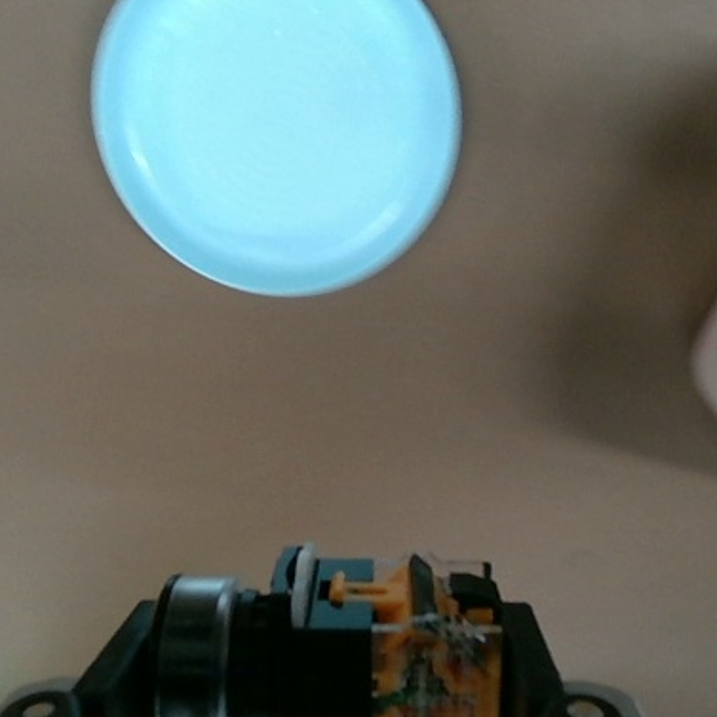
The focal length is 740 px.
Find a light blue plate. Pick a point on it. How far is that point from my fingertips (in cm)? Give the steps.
Where the fingertips would meet: pixel (332, 657), depth ≈ 16.4 cm
Light blue plate: pixel (278, 105), depth ≈ 39.0 cm
Ahead = object depth - fingertip depth = 39.0 - 16.4 = 22.6 cm
Right of the fingertips ≈ -4.3 cm
Down from the fingertips ≈ -20.7 cm
Distance = sqrt(ahead^2 + right^2 + down^2) = sqrt(22.6^2 + (-4.3)^2 + (-20.7)^2) = 30.9 cm
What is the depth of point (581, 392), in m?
0.489
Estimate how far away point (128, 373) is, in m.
0.465
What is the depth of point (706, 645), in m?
0.609
